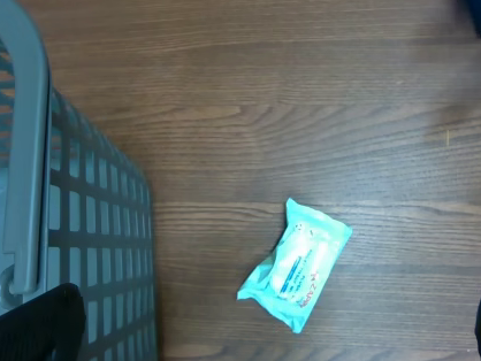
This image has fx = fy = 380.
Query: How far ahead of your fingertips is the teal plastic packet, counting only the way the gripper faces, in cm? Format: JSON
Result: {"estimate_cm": 23.5}
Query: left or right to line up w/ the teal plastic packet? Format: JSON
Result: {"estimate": "right"}
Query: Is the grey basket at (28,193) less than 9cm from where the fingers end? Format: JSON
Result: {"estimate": false}
